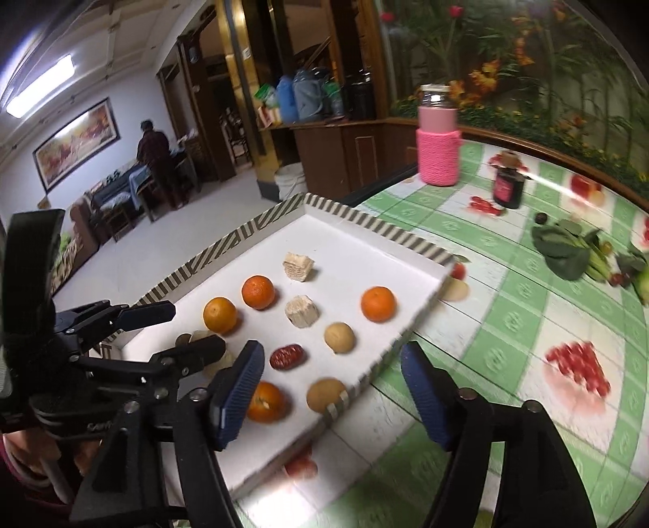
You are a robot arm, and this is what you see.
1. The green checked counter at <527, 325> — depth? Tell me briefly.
Roughly 180 mm.
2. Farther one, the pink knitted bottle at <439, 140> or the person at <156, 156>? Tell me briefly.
I think the person.
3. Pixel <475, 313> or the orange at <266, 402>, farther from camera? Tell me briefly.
Pixel <475, 313> lies farther out.
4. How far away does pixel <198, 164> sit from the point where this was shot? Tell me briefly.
I'd estimate 3181 mm.
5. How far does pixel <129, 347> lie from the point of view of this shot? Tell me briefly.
It's roughly 220 mm from the lens.
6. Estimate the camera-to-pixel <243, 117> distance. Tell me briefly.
Pixel <243, 117> sits about 1787 mm away.
